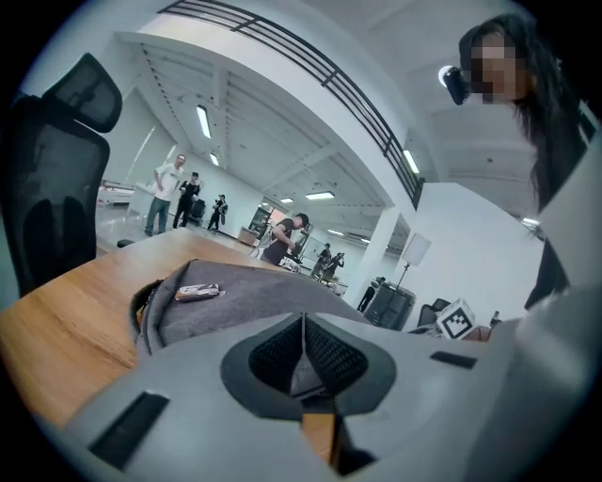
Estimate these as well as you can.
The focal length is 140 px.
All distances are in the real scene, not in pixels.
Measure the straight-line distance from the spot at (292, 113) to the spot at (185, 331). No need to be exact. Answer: 2.5 metres
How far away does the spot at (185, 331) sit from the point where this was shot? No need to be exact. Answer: 0.1 metres
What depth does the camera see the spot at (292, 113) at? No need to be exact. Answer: 1.7 metres
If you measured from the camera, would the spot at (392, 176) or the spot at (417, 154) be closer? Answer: the spot at (392, 176)
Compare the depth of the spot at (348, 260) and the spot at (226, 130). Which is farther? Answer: the spot at (348, 260)
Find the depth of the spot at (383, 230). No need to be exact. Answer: 2.4 metres
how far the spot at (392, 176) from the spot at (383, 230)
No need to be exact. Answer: 1.0 metres
